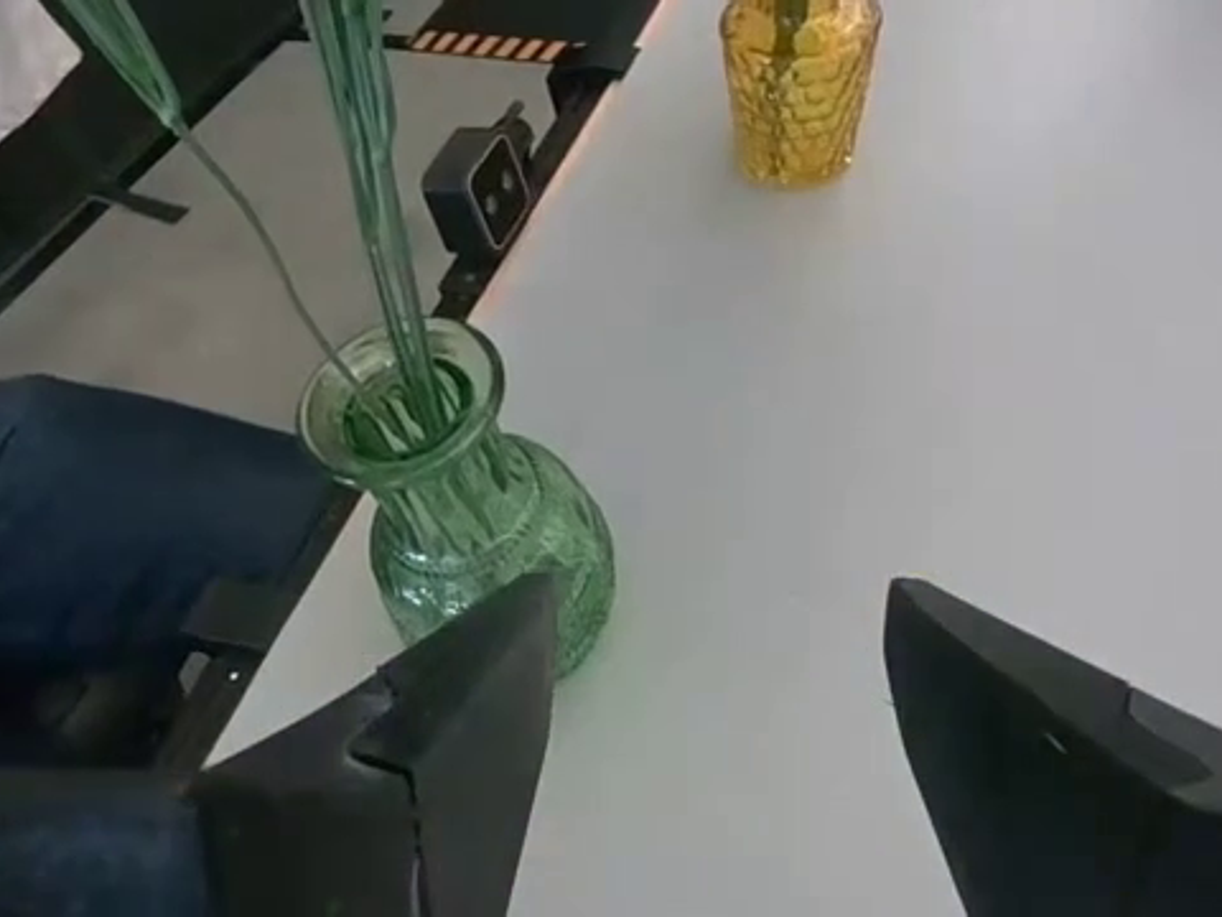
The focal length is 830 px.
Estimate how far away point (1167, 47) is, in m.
0.447
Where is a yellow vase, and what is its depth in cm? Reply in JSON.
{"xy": [795, 42], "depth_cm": 36.9}
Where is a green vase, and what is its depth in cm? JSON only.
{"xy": [490, 513], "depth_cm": 22.0}
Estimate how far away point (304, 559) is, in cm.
33.0
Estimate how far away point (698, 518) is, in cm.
32.1
